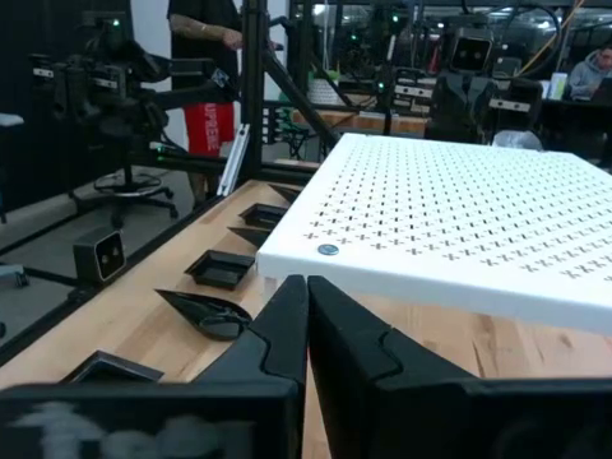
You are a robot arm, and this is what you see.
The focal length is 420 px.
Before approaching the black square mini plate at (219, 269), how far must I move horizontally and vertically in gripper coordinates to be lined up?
Left: 2.9 inches; down: 5.9 inches

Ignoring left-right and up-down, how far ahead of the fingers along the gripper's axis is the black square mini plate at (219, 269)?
12.5 inches

